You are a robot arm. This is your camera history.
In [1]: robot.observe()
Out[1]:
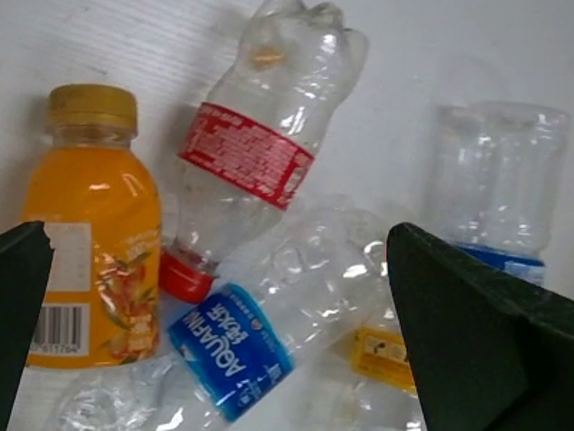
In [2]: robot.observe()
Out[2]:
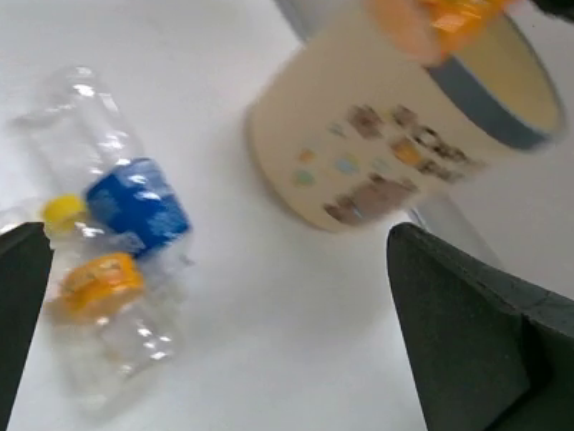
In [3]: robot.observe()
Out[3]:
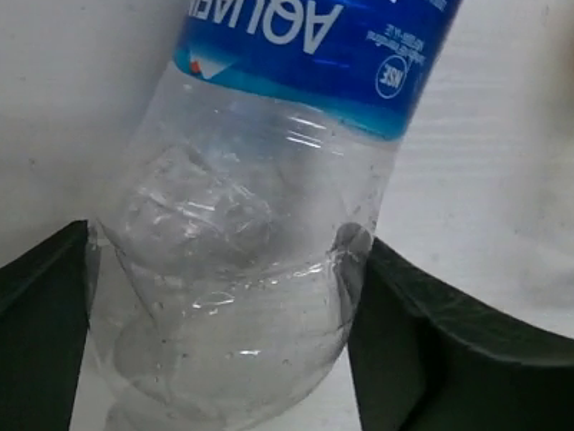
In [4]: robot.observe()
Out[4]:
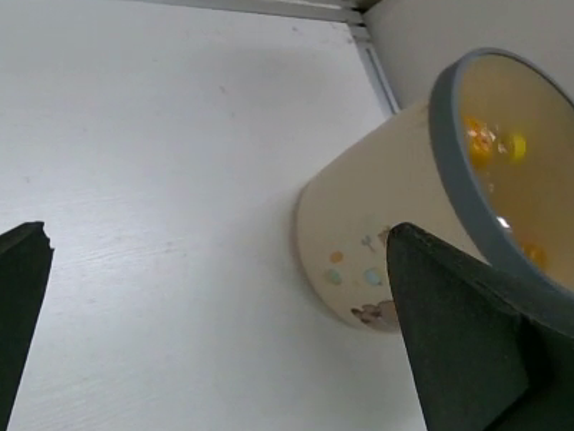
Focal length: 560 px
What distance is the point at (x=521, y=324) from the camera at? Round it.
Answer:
9 cm
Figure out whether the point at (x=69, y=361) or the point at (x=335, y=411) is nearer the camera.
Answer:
the point at (x=69, y=361)
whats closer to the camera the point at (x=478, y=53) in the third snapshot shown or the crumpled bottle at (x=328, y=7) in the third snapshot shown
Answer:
the crumpled bottle at (x=328, y=7) in the third snapshot shown
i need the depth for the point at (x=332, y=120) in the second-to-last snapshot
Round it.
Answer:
12 cm
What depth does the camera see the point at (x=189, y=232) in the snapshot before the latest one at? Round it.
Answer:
13 cm
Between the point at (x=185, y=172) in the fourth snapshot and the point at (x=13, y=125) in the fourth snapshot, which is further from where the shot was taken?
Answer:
the point at (x=185, y=172) in the fourth snapshot
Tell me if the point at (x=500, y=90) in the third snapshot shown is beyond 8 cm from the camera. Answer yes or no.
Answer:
yes
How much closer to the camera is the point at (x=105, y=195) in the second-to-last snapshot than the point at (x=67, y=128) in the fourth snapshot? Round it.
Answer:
36 cm
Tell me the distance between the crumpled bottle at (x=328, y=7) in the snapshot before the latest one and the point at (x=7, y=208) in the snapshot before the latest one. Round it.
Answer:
10 cm
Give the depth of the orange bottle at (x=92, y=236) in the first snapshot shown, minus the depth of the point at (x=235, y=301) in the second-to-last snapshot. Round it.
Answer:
9 cm
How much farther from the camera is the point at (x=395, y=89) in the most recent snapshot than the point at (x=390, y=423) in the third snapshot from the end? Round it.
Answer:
31 cm
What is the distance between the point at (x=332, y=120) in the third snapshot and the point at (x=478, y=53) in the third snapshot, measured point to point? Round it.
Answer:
7 cm
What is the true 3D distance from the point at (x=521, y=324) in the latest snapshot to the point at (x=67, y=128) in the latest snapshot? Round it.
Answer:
51 cm
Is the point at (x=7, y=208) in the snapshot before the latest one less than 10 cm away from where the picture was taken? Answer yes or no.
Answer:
no
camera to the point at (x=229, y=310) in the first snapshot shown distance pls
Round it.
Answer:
27 cm
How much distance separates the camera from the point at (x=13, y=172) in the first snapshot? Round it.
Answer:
25 cm
